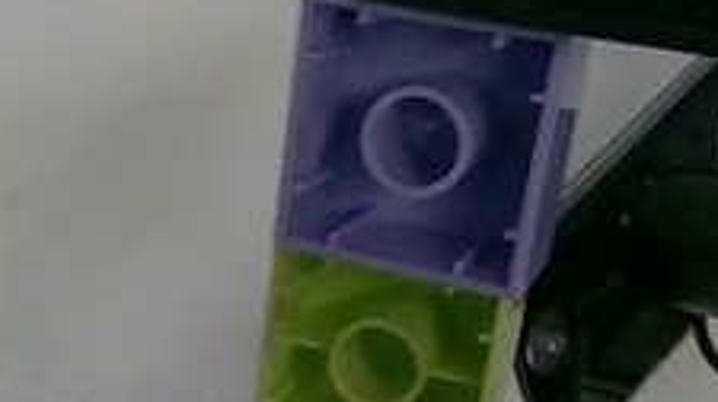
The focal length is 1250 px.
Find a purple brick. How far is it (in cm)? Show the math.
Pixel: (426, 122)
Endpoints: (291, 118), (563, 171)
Size in the image = √((563 − 291)² + (171 − 118)²) = 277 px
Real size ≈ 3.3 cm
Depth = focal length × real size / size in the image = 1250 × 3.3 / 277 = 14.9 cm
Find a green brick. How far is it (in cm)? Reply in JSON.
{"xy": [384, 365], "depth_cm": 16.3}
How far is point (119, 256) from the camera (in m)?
0.383
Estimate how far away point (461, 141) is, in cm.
14.2
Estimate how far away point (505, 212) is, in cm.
14.5
